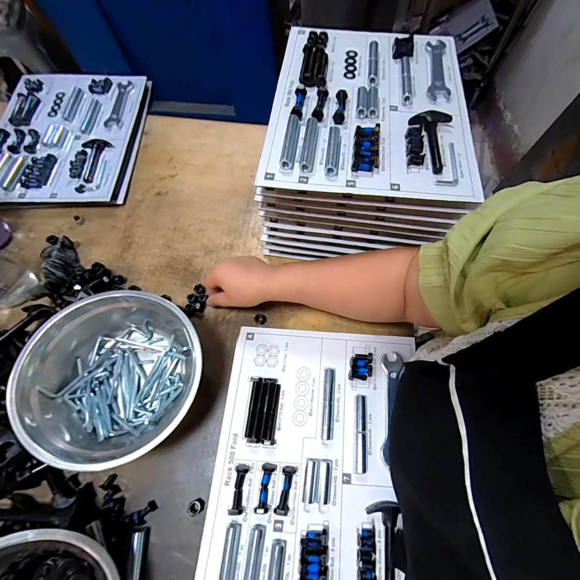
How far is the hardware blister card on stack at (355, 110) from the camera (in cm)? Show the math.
Opposite edges: (255, 179), (480, 179)
Real size ≈ 33.2 cm
Size in the image = 480 − 255 = 225 px
Focal length ≈ 280 px
Distance from the camera = focal length × real size ÷ size in the image = 280 × 33.2 ÷ 225 = 41.3 cm
